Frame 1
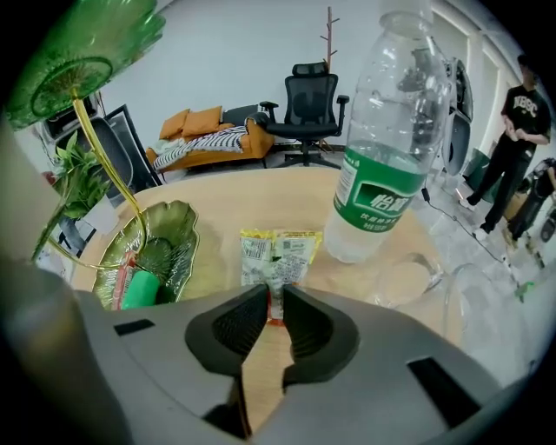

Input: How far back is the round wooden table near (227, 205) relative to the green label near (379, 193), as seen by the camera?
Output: approximately 6.8 inches
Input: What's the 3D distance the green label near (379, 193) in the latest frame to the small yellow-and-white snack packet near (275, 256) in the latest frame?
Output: approximately 3.9 inches
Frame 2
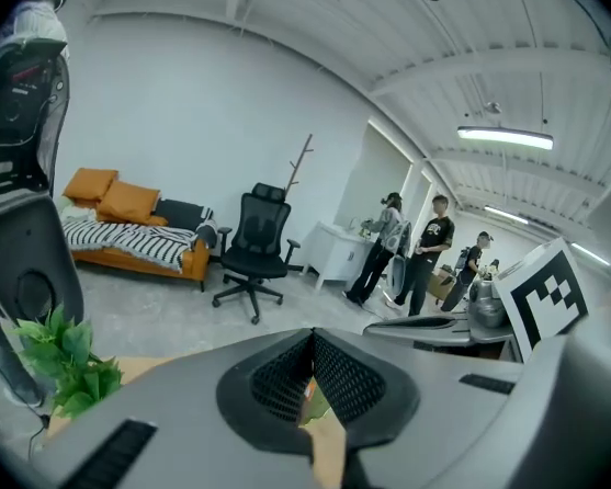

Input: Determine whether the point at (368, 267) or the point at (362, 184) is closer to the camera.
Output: the point at (368, 267)
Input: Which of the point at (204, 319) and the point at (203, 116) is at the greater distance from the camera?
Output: the point at (203, 116)
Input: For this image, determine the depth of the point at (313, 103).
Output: approximately 66.8 inches
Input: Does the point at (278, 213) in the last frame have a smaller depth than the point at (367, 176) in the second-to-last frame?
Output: no
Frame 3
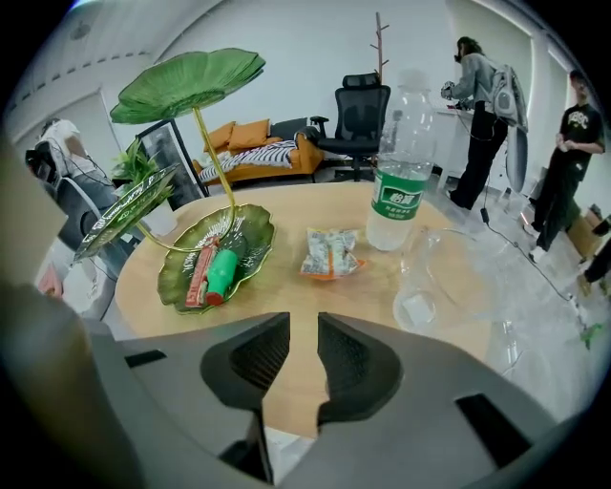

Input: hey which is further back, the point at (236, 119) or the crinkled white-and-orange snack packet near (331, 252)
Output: the point at (236, 119)
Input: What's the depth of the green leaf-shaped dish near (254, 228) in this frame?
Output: approximately 11.1 inches
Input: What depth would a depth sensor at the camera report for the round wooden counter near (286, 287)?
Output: approximately 7.9 inches
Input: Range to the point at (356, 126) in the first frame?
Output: approximately 2.6 inches
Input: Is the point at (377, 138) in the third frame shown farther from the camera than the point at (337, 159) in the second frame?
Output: no
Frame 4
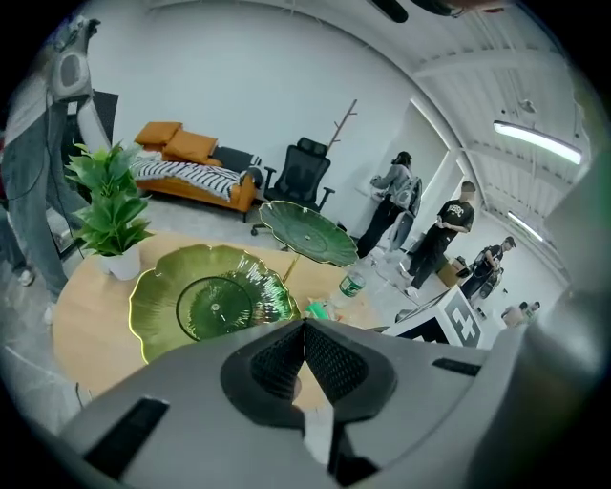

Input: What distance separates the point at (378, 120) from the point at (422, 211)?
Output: approximately 85.0 inches
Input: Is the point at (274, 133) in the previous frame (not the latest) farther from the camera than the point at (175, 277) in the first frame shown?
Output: yes
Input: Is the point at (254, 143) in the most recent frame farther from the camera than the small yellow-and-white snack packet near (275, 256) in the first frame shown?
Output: yes
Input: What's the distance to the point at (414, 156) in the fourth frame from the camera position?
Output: approximately 75.0 inches
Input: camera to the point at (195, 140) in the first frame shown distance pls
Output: approximately 53.1 inches
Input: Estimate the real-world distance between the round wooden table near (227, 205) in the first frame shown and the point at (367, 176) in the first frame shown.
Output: approximately 9.1 inches
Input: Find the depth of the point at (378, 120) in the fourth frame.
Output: approximately 59.6 inches
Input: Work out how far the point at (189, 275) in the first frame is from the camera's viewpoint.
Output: approximately 4.4 inches
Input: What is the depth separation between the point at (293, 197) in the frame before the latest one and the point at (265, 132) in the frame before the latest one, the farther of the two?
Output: approximately 44.3 inches
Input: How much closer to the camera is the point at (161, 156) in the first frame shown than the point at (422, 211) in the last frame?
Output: 51.2 inches
